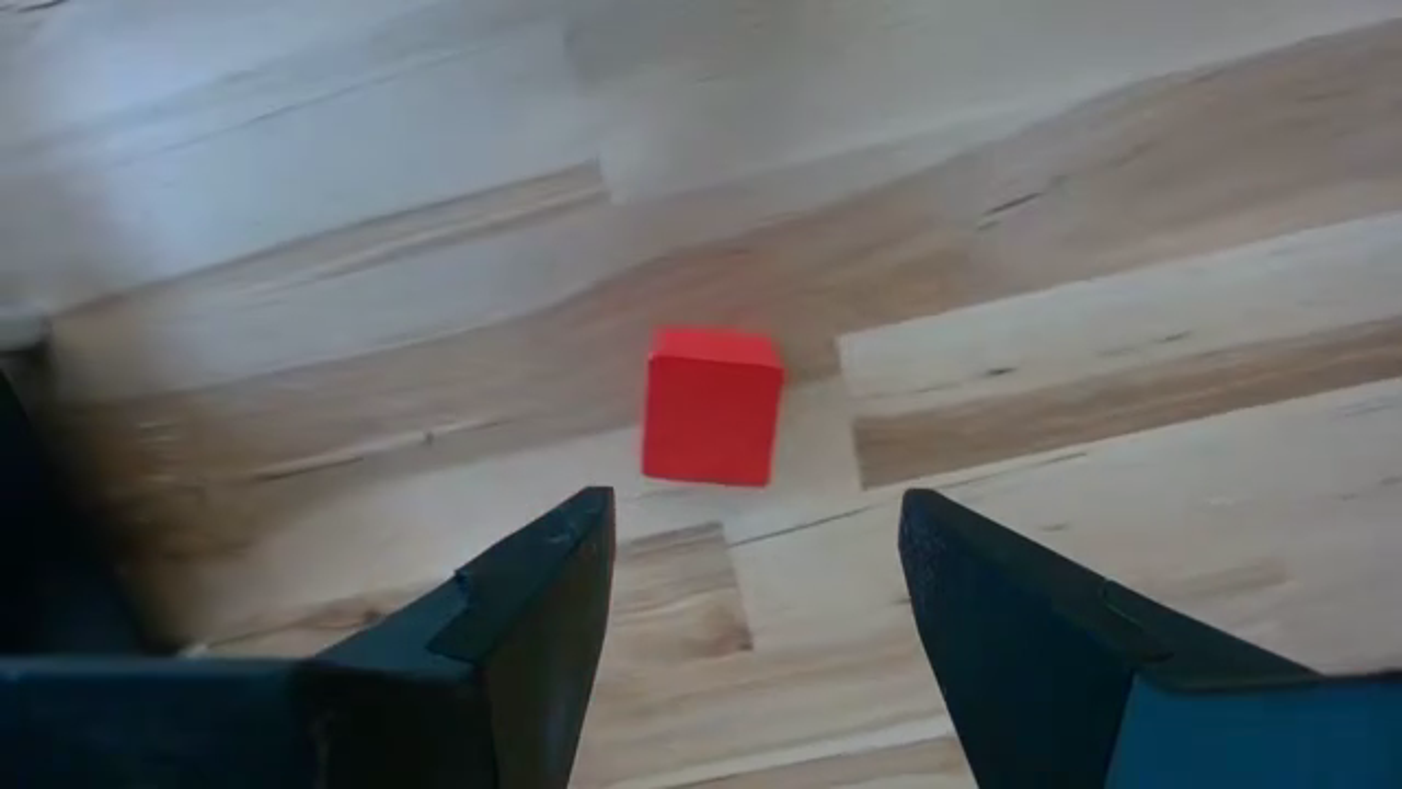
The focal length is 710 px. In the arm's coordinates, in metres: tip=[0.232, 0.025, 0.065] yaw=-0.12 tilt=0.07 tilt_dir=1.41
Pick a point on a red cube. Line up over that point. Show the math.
Red cube: at (715, 406)
Going straight down, the gripper lands at: (751, 425)
Offset right in the image ~ -0.008 m
Offset up in the image ~ 0.005 m
Image right, in the arm's axes = (cos(yaw), sin(yaw)) = (cos(-0.12), sin(-0.12)) = (0.993, -0.120)
Image up, in the arm's axes = (-sin(yaw), cos(yaw)) = (0.120, 0.993)
Move = offset right * image right + offset up * image up = -0.008 * (0.993, -0.120) + 0.005 * (0.120, 0.993) = (-0.007, 0.006) m
Goal = tip + move = (0.232, 0.025) + (-0.007, 0.006) = (0.225, 0.031) m
Length of the move = sqrt((-0.007)**2 + 0.006**2) = 0.009 m
Already lined up (within 0.02 m)? 0.009 < 0.02, so yes
